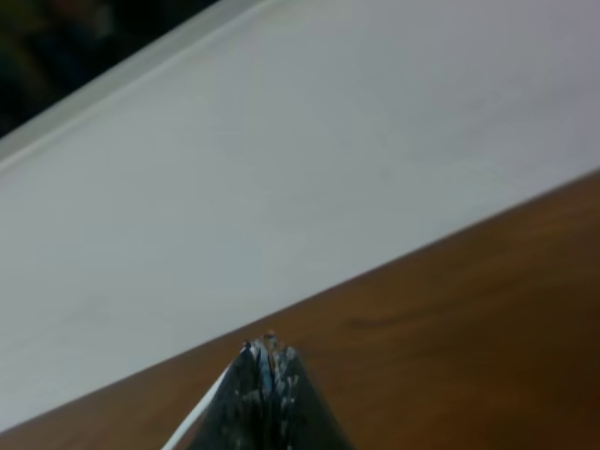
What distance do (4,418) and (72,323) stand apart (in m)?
0.263

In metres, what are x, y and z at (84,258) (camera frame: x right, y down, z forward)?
(-0.274, 0.043, 0.554)

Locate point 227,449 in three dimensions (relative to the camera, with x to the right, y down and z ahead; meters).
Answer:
(-0.010, 0.031, 0.062)

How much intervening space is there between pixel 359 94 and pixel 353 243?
19.5 cm

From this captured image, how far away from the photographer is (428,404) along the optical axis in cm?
45.8

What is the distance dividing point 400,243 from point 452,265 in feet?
0.233

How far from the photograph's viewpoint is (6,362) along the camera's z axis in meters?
0.634

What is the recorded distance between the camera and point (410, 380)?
485 mm

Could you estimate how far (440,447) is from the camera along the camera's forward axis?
423 millimetres

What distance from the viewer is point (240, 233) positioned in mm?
568

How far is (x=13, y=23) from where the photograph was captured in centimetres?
108.3

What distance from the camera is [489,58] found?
49.3 centimetres

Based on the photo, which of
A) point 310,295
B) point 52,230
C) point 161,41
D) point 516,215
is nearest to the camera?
point 161,41

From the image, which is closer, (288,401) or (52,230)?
(288,401)

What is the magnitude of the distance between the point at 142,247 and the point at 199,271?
0.266ft

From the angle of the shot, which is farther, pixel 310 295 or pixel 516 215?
pixel 310 295

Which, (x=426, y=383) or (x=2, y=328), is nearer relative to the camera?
(x=426, y=383)

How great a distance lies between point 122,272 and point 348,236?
0.297 meters

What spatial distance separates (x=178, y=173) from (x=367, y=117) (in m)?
0.221

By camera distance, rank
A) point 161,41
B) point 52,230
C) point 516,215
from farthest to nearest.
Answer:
point 516,215, point 52,230, point 161,41

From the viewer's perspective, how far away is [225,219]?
55.3 cm

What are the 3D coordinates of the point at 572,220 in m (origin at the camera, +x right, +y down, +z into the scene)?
(0.310, -0.005, 0.548)

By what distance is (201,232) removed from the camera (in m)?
0.558
